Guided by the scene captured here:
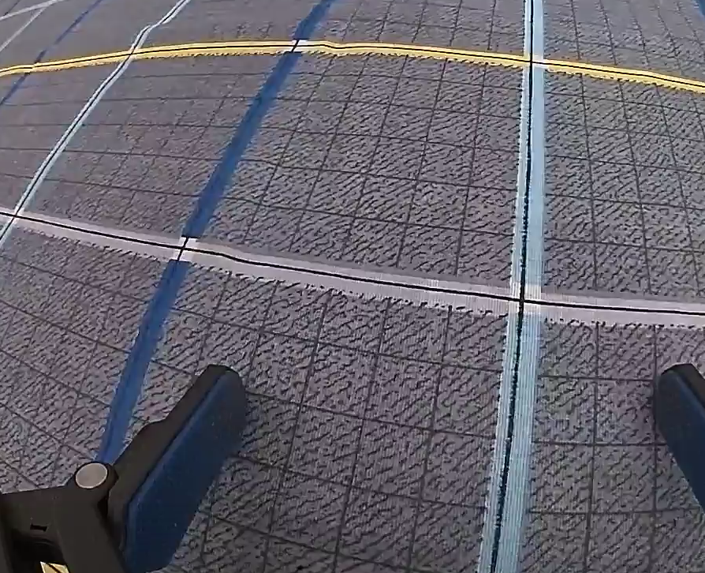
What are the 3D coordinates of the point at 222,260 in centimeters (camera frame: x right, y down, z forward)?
(-4.0, -0.7, 14.4)

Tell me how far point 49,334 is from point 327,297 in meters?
0.100

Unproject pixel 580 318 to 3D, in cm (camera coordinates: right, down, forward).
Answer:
(5.8, 0.9, 11.6)

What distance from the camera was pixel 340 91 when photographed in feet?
0.578

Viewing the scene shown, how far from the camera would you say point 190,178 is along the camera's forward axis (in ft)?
0.543

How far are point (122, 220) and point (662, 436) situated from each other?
0.586ft

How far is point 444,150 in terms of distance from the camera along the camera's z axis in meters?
0.152

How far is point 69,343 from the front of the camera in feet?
0.457

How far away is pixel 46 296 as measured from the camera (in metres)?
0.151

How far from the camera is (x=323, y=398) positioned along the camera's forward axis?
0.118 m

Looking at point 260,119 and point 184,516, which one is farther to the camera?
point 260,119

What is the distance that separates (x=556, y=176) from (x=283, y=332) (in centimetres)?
9.5

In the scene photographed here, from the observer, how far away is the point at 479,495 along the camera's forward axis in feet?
0.327

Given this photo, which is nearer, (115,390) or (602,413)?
(602,413)

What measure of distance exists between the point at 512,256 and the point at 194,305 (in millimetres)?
92

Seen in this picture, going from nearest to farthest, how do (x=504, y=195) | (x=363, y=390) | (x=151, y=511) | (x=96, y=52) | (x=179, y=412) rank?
1. (x=151, y=511)
2. (x=179, y=412)
3. (x=363, y=390)
4. (x=504, y=195)
5. (x=96, y=52)

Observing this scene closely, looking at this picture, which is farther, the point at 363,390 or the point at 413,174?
the point at 413,174

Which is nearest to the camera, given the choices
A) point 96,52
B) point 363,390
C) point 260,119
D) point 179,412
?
point 179,412

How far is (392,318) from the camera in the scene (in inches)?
4.95

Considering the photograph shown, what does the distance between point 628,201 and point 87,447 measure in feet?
0.586

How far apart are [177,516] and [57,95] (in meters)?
0.243

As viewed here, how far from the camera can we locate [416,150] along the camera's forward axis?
0.154 meters

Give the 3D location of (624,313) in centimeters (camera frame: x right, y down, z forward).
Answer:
(7.1, 0.9, 11.3)
